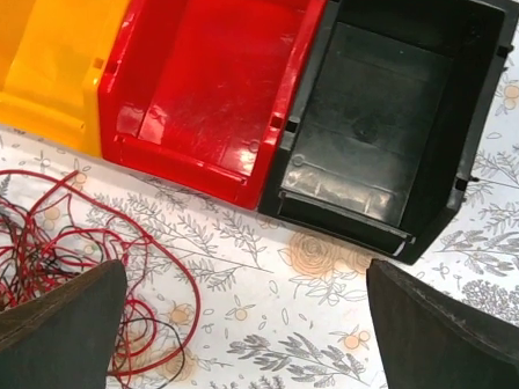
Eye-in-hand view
- Determine how far the end effector tips are from the yellow bin at (31,7). (in mm)
- Distance is 341 mm.
- left or right to line up w/ the black plastic bin at (377,154)?
- The answer is right.
- How far are the tips of the gripper jaws from the red plastic bin at (206,63), in mm?
- Around 262 mm, I'd say.
